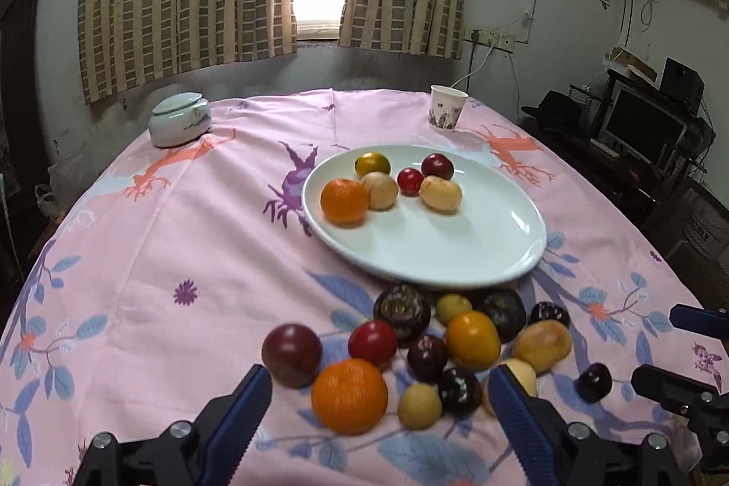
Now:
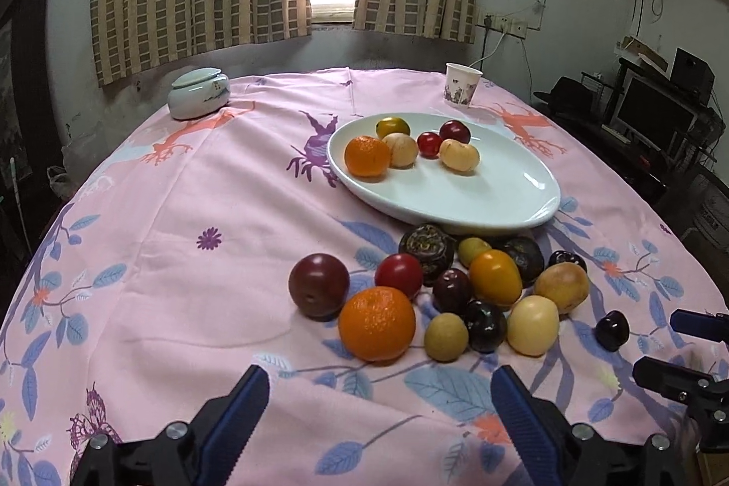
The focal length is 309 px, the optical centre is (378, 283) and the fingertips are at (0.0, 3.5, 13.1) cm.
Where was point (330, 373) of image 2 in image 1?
[306, 443]
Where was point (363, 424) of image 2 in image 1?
out of view
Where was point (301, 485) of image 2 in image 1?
out of view
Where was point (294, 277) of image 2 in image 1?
[267, 348]
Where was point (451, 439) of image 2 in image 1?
out of view
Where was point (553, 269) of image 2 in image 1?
[533, 329]
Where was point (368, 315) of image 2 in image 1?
[339, 394]
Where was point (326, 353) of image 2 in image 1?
[301, 422]
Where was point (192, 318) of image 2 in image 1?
[172, 381]
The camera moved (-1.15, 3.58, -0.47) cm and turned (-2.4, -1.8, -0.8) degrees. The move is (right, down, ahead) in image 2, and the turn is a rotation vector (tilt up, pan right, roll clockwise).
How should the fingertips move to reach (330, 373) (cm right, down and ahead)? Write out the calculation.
Same point in image 1: (306, 443)
Lens distortion: too large to triangulate
Estimated depth ≈ 17.4 cm
Right of the camera ≈ -2.8 cm
Down from the camera ≈ 5.3 cm
Offset = (right, down, depth) - fingertips = (-2.8, 5.3, 17.4) - (0.0, 3.5, 13.1) = (-2.8, 1.8, 4.3) cm
Between the fingers? no
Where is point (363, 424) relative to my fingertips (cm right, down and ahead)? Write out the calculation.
Same point in image 1: out of view, so can't triangulate
Estimated depth ≈ 14.8 cm
Right of the camera ≈ -0.8 cm
Down from the camera ≈ 7.3 cm
Offset = (right, down, depth) - fingertips = (-0.8, 7.3, 14.8) - (0.0, 3.5, 13.1) = (-0.8, 3.8, 1.7) cm
Between the fingers? no
